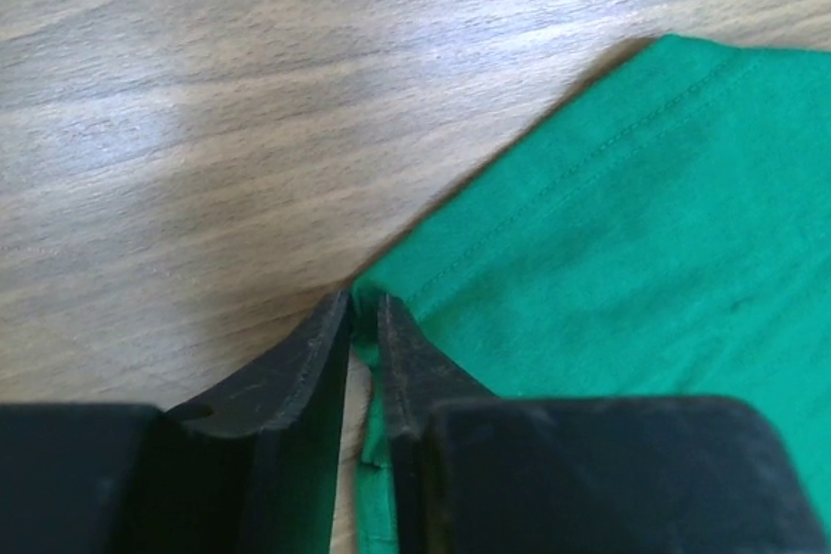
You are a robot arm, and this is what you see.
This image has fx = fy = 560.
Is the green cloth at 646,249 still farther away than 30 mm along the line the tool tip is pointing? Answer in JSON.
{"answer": false}
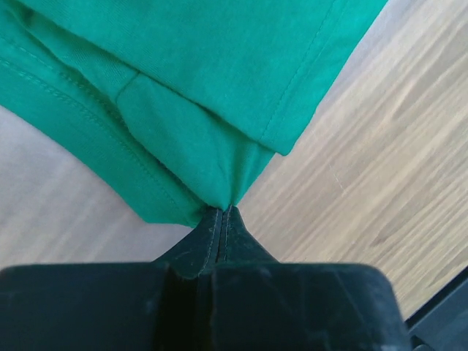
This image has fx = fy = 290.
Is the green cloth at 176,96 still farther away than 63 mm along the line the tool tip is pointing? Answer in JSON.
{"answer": false}
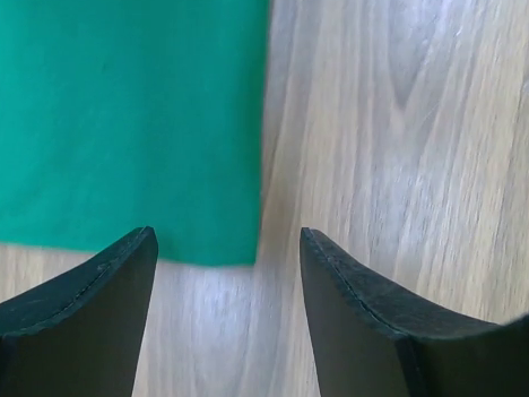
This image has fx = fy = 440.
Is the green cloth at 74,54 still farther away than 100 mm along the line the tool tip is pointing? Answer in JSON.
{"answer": false}
